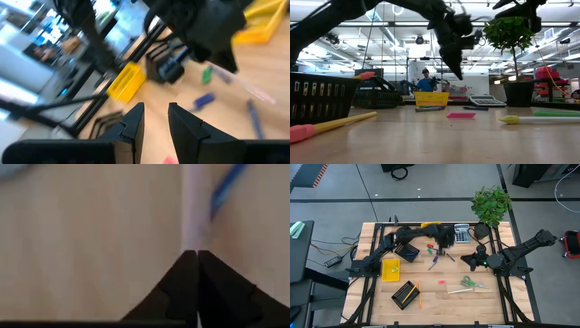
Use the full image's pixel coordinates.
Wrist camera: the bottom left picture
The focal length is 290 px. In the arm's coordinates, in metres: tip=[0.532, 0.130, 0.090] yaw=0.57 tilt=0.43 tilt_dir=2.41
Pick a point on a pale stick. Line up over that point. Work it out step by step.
Pale stick: at (192, 235)
Spot straight below the gripper: (206, 252)
Error right in the picture ≈ -0.010 m
Error up in the picture ≈ 0.011 m
Picture right, in the arm's axes = (cos(yaw), sin(yaw)) = (cos(0.57), sin(0.57)) = (0.842, 0.540)
Picture up, in the arm's axes = (-sin(yaw), cos(yaw)) = (-0.540, 0.842)
Move = error right × picture right + error up × picture up = -0.010 × (0.842, 0.540) + 0.011 × (-0.540, 0.842) = (-0.014, 0.004) m
Target = tip + move = (0.532, 0.130) + (-0.014, 0.004) = (0.518, 0.134) m
Length of the move = √((-0.014)² + 0.004²) = 0.015 m
Lined up before the move (within 0.02 m)? 0.015 < 0.02, so yes
